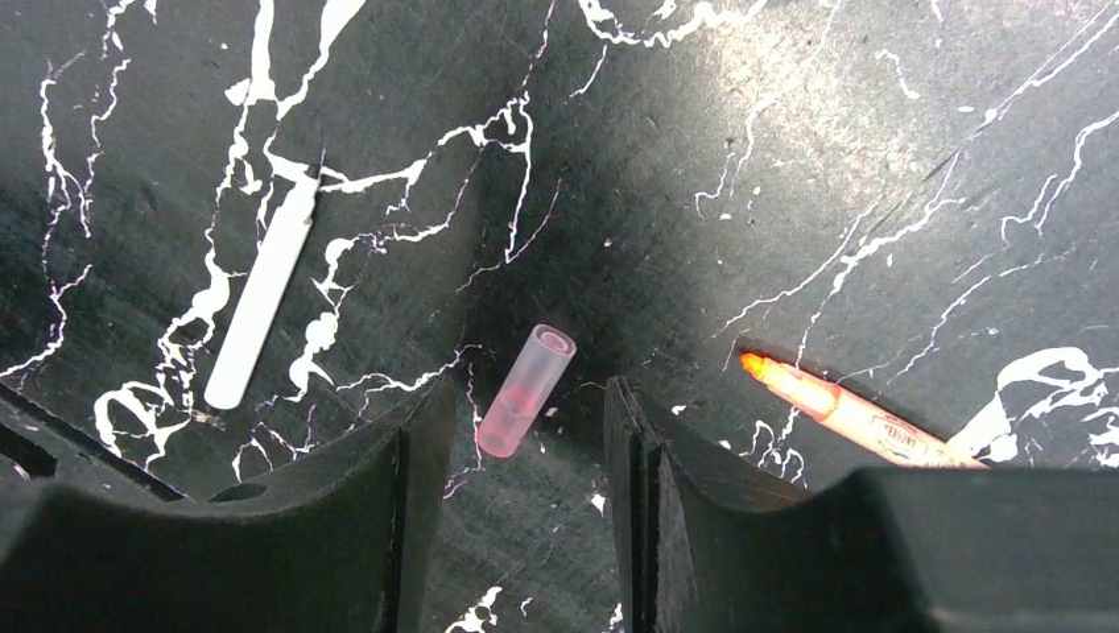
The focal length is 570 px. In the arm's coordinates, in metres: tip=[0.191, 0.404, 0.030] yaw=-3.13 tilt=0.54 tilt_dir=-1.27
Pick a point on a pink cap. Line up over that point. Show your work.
Pink cap: pixel (525, 392)
Where the gripper would land: (530, 383)
Gap right in the picture ≈ -0.001 m
Gap up in the picture ≈ -0.003 m
Picture right, in the arm's axes = (cos(yaw), sin(yaw)) = (cos(-3.13), sin(-3.13)) = (-1.000, -0.012)
Picture up, in the arm's axes = (-sin(yaw), cos(yaw)) = (0.012, -1.000)
Move = gap right * picture right + gap up * picture up = -0.001 * (-1.000, -0.012) + (-0.003) * (0.012, -1.000) = (0.001, 0.003) m
Target = tip + move = (0.191, 0.404) + (0.001, 0.003) = (0.192, 0.407) m
Distance to move = sqrt(0.001^2 + 0.003^2) = 0.003 m
Lined up before the move (within 0.02 m)? 0.003 < 0.02, so yes
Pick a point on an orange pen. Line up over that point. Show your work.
Orange pen: pixel (858, 420)
Where the gripper would land: (530, 383)
Gap right in the picture ≈ 0.084 m
Gap up in the picture ≈ -0.005 m
Picture right, in the arm's axes = (cos(yaw), sin(yaw)) = (cos(-3.13), sin(-3.13)) = (-1.000, -0.012)
Picture up, in the arm's axes = (-sin(yaw), cos(yaw)) = (0.012, -1.000)
Move = gap right * picture right + gap up * picture up = 0.084 * (-1.000, -0.012) + (-0.005) * (0.012, -1.000) = (-0.084, 0.004) m
Target = tip + move = (0.191, 0.404) + (-0.084, 0.004) = (0.107, 0.408) m
Distance to move = sqrt((-0.084)^2 + 0.004^2) = 0.084 m
Lined up before the move (within 0.02 m)? 0.084 >= 0.02, so no
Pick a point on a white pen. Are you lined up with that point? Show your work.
White pen: pixel (261, 293)
Where the gripper would land: (530, 383)
Gap right in the picture ≈ -0.076 m
Gap up in the picture ≈ 0.020 m
Picture right, in the arm's axes = (cos(yaw), sin(yaw)) = (cos(-3.13), sin(-3.13)) = (-1.000, -0.012)
Picture up, in the arm's axes = (-sin(yaw), cos(yaw)) = (0.012, -1.000)
Move = gap right * picture right + gap up * picture up = -0.076 * (-1.000, -0.012) + 0.020 * (0.012, -1.000) = (0.076, -0.019) m
Target = tip + move = (0.191, 0.404) + (0.076, -0.019) = (0.267, 0.385) m
Distance to move = sqrt(0.076^2 + (-0.019)^2) = 0.078 m
Lined up (within 0.02 m)? 0.078 >= 0.02, so no
